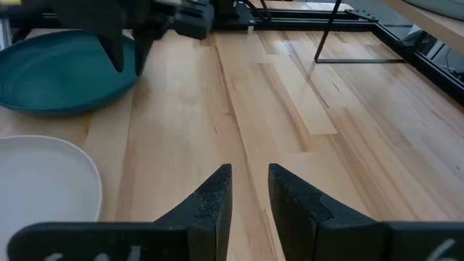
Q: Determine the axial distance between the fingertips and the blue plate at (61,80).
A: About 24.4cm.
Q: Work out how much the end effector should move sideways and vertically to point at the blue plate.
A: Correction is 25.5cm to the left and 0.8cm up.
